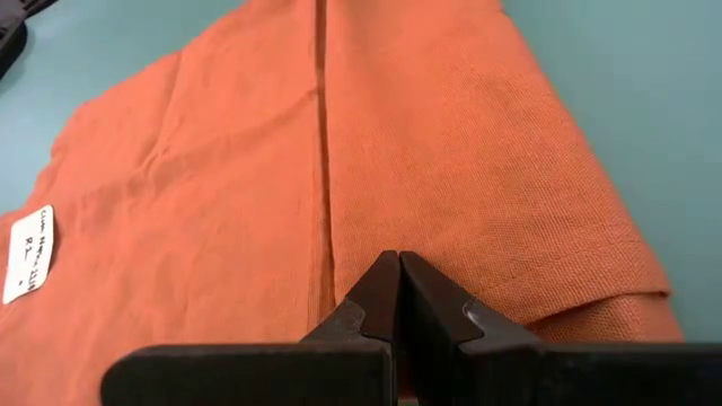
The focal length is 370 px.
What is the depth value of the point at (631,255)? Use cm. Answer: 9.0 cm
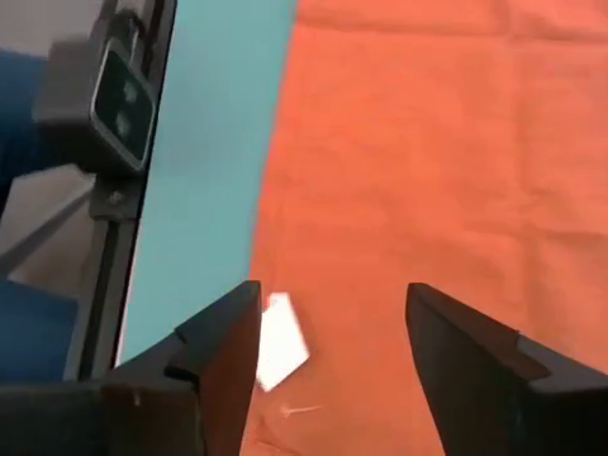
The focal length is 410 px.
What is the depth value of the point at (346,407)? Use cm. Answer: 16.2 cm
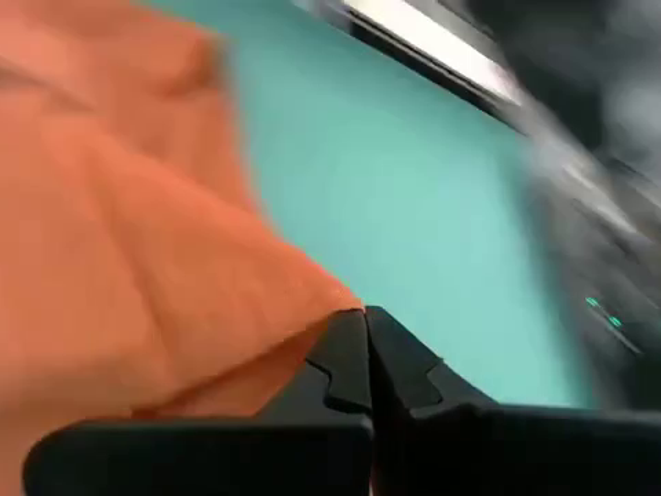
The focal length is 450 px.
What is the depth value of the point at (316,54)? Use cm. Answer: 37.4 cm
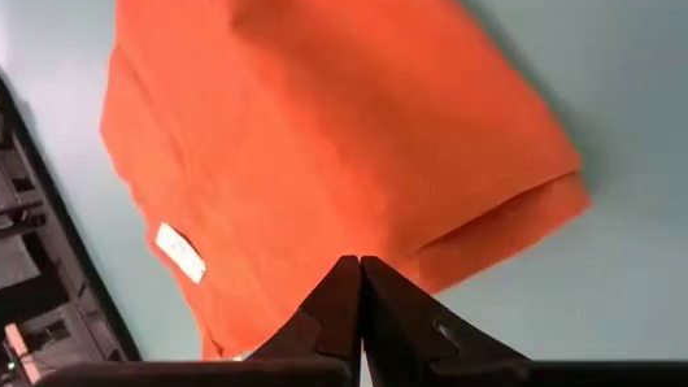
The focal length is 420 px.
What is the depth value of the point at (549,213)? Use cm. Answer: 12.1 cm
